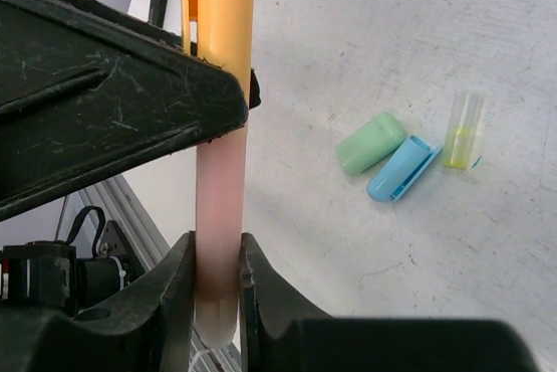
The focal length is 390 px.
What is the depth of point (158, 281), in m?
0.098
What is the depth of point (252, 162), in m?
0.343
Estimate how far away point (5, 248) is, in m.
0.399
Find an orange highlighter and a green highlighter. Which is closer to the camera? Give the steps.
Orange highlighter: at (219, 3), depth ~ 9.4 cm
Green highlighter: at (379, 138), depth ~ 22.9 cm
Depths: 9.4 < 22.9
Closer: orange highlighter
